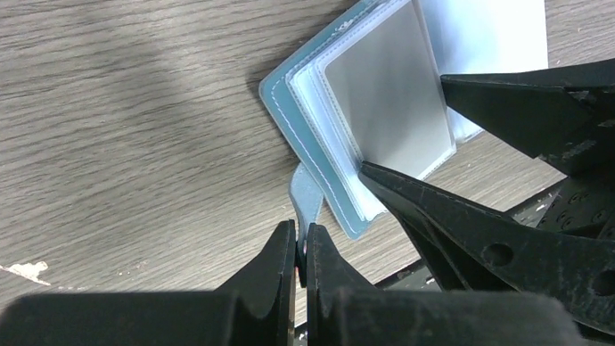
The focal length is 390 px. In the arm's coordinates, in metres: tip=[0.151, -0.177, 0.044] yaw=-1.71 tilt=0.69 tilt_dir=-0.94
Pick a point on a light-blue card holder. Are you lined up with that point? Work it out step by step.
Light-blue card holder: pixel (446, 20)
Spot straight below the gripper: (260, 196)
Gap right in the image ≈ 0.095 m
Gap up in the image ≈ 0.074 m
Image right, in the arm's axes = (cos(yaw), sin(yaw)) = (cos(-1.71), sin(-1.71)) = (-0.139, -0.990)
Image up, in the arm's axes = (-sin(yaw), cos(yaw)) = (0.990, -0.139)
Move = gap right * image right + gap up * image up = 0.095 * (-0.139, -0.990) + 0.074 * (0.990, -0.139) = (0.060, -0.104) m
Target = tip + move = (0.151, -0.177) + (0.060, -0.104) = (0.211, -0.281) m
Distance to move = sqrt(0.060^2 + (-0.104)^2) = 0.120 m
Lined up (within 0.02 m)? 0.120 >= 0.02, so no
